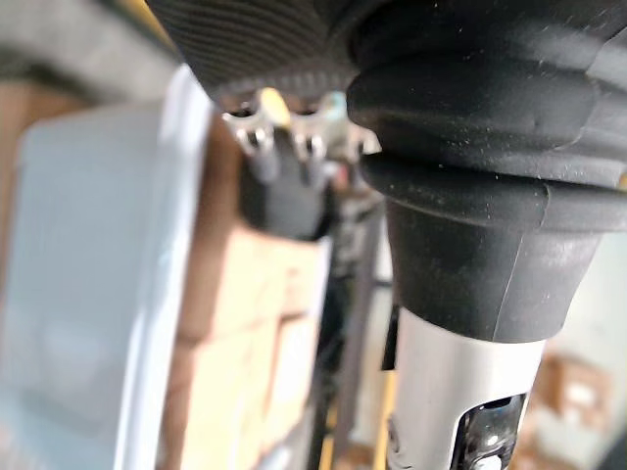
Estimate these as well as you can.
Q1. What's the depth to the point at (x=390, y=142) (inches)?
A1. It's about 3.0 inches away.

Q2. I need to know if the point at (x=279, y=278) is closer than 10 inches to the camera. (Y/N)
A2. N.

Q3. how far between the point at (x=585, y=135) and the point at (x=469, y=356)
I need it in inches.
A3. About 2.5 inches.

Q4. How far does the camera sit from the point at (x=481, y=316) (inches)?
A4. Maybe 3.2 inches.

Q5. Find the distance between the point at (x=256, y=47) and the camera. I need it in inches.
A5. Looks like 3.3 inches.

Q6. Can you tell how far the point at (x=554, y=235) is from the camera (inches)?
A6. Maybe 2.8 inches.

